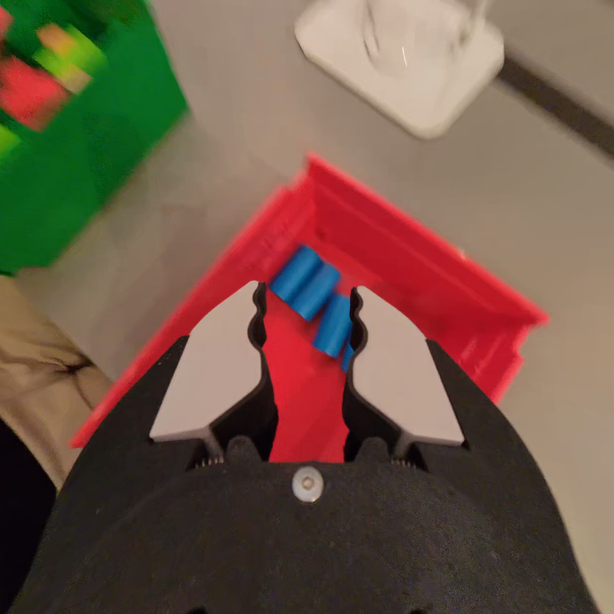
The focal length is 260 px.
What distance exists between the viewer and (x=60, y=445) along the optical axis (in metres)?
0.290

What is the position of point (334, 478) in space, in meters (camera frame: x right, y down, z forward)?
(0.005, 0.034, 0.050)

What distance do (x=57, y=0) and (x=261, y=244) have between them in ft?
1.376

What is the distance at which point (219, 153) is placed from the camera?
0.321 metres

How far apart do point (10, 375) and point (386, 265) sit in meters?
0.458

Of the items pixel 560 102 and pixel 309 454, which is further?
pixel 560 102

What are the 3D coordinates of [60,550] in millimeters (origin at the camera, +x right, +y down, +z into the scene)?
(-42, 41, 44)

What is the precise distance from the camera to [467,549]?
0.042m

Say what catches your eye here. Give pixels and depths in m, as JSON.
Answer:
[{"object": "green bin", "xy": [83, 132], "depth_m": 0.245}, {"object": "red bin", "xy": [415, 265], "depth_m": 0.230}]

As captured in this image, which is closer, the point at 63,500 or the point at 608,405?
the point at 63,500

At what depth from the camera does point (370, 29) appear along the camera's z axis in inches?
12.88

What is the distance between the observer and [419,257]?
0.709 ft

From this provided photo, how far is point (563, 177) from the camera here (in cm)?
30.2

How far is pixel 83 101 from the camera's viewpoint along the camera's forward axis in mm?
229

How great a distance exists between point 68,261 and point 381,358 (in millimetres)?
387

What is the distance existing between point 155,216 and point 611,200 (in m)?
0.535

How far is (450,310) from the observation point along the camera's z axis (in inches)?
9.87
